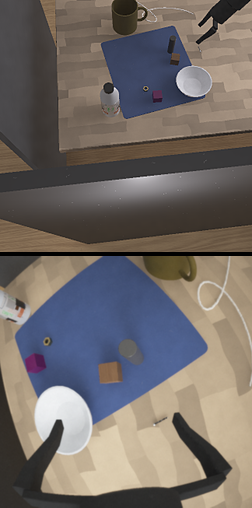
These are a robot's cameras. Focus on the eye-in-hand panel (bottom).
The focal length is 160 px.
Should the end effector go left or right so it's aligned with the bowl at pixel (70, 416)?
left
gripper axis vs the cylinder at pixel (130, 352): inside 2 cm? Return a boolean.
False
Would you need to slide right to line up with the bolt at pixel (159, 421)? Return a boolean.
True
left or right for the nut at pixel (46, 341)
left
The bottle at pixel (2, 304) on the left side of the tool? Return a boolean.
True
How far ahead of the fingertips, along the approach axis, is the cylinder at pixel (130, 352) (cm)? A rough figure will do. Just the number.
7
